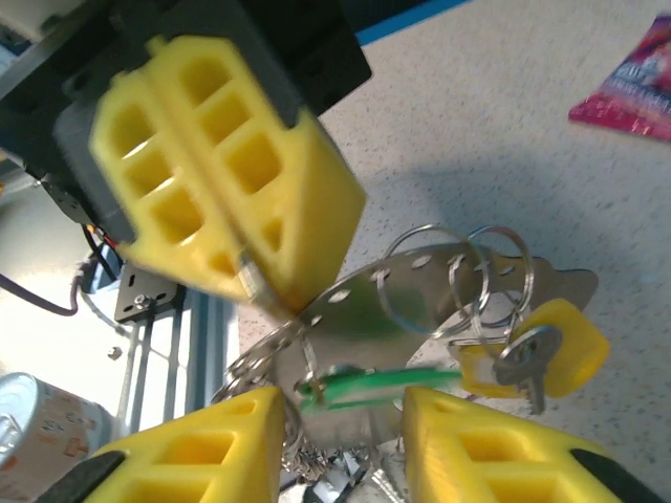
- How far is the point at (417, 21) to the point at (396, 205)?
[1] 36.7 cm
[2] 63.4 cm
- 1
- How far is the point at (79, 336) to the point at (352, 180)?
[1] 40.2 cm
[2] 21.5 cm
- 1
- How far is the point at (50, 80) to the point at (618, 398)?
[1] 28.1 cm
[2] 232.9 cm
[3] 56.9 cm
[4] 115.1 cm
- 1
